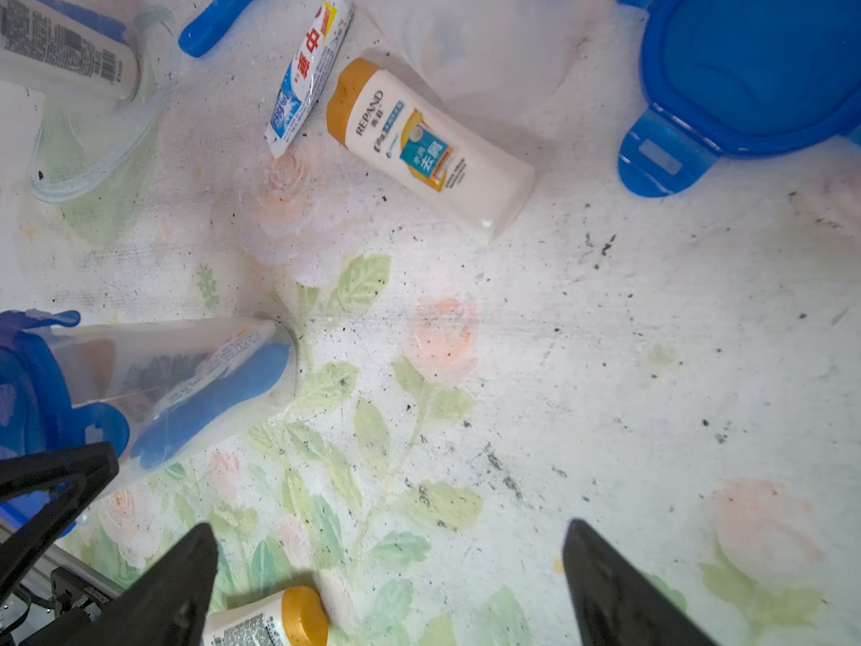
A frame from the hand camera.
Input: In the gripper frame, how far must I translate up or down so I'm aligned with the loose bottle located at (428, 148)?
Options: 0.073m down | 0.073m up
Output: 0.073m up
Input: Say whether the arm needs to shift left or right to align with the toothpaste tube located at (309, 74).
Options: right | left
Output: left
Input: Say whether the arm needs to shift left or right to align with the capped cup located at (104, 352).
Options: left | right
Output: left
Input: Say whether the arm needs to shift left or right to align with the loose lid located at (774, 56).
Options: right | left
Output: right
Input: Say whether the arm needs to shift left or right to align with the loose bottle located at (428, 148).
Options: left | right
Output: right
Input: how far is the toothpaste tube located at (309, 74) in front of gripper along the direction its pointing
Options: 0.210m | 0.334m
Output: 0.210m
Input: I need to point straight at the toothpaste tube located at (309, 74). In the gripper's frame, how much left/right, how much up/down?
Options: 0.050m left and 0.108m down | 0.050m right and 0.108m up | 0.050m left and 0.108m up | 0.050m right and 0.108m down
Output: 0.050m left and 0.108m up
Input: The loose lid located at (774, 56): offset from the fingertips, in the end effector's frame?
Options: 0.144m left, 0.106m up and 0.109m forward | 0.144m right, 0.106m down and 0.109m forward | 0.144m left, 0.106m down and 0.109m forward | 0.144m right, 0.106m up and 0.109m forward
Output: 0.144m right, 0.106m up and 0.109m forward
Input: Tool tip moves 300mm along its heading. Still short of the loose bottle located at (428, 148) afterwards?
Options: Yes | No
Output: No
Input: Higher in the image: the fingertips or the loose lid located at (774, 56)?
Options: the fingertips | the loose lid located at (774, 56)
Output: the loose lid located at (774, 56)
